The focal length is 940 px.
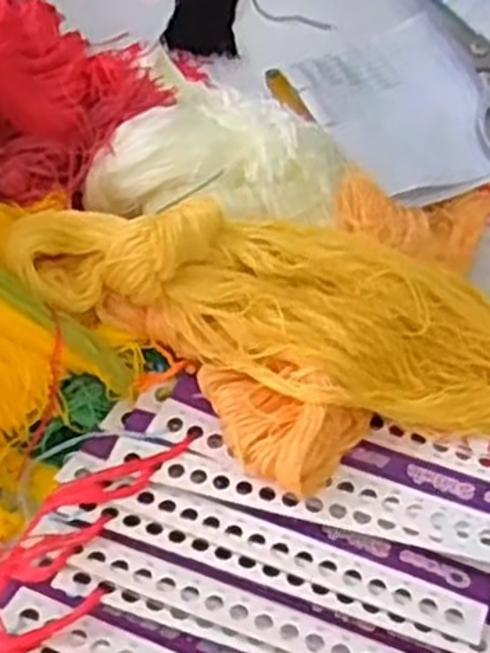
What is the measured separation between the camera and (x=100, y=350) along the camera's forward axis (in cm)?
56.5

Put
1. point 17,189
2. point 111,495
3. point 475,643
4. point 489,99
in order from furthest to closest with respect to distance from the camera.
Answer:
point 489,99 → point 17,189 → point 111,495 → point 475,643

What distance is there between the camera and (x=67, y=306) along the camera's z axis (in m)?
0.557

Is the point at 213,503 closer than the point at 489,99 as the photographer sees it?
Yes

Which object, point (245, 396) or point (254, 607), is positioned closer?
point (254, 607)

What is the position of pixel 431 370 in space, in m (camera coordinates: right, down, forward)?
(0.115, 0.028, 0.594)

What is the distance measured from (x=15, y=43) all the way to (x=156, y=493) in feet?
0.997

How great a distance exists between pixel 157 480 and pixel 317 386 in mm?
105

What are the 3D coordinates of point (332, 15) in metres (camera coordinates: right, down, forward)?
(0.066, -0.239, 0.750)

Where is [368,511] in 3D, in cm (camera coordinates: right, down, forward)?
(6.8, 10.4, 52.6)

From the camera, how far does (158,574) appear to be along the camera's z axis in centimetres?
48.7

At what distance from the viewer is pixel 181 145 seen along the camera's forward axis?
0.587 meters

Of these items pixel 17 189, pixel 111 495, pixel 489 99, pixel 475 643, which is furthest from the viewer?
pixel 489 99

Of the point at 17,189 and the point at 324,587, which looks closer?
the point at 324,587

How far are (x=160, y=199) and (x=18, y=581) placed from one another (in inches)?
9.81

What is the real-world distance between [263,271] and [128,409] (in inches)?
4.69

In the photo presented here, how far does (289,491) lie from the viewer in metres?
0.525

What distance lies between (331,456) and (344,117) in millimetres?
256

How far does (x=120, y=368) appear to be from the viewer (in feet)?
1.891

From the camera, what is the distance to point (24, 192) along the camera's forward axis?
23.04 inches

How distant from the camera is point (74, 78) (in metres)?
0.615

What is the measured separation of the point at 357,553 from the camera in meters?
0.506

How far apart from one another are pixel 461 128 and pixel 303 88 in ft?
0.396
